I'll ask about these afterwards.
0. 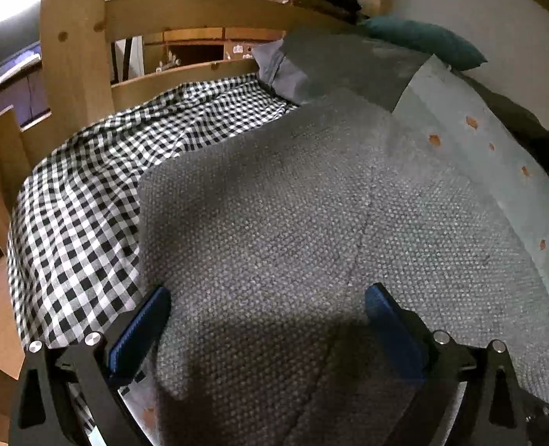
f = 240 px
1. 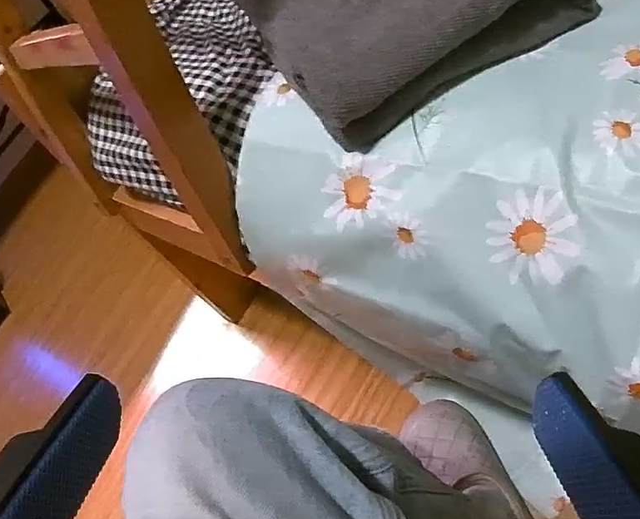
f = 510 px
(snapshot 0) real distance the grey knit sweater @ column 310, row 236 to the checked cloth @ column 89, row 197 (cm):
20.3
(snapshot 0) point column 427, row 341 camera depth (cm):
6.4
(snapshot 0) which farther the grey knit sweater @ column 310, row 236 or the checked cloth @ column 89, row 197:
checked cloth
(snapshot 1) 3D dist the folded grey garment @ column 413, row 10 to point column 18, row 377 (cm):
123.1
